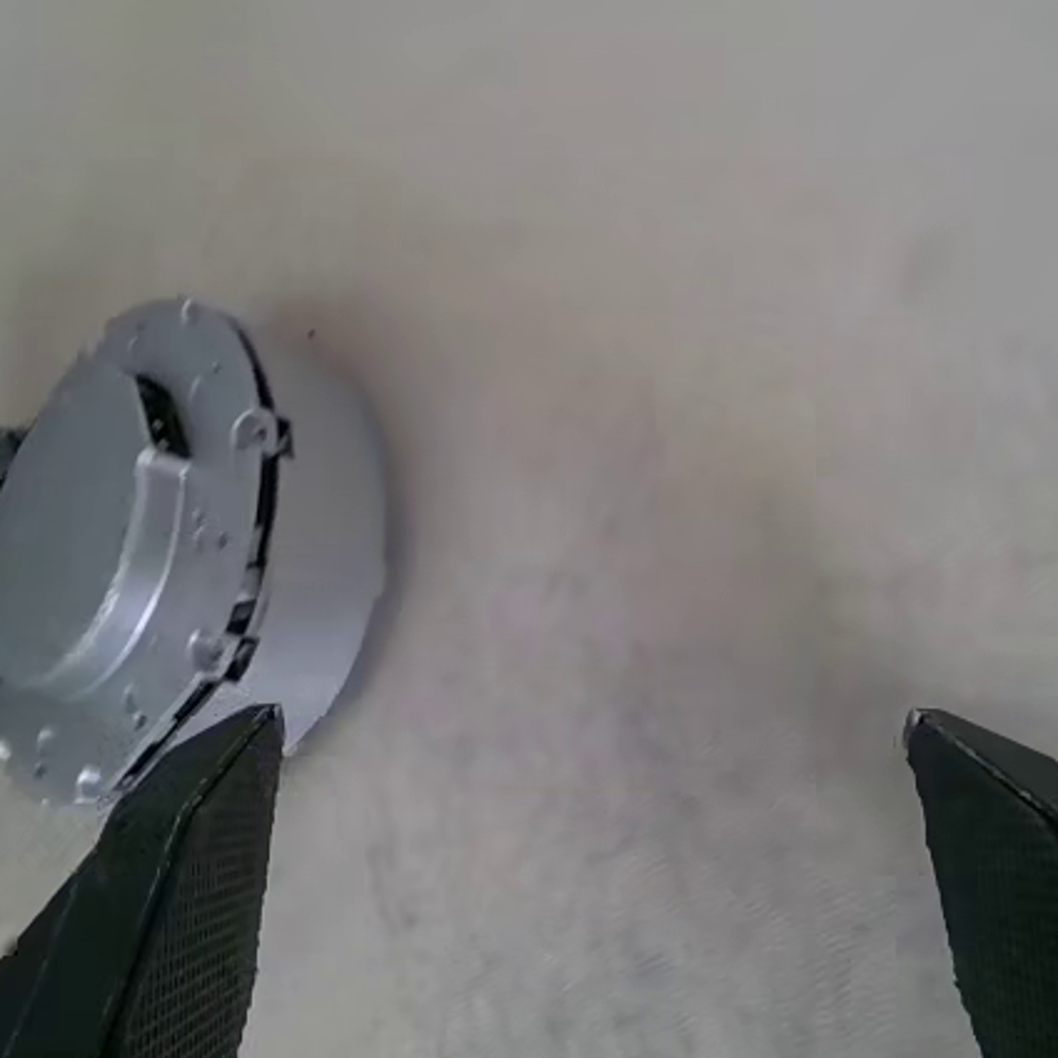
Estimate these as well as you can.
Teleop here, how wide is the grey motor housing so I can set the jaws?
It measures about 7.2 cm.
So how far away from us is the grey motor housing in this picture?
15.5 cm or so.
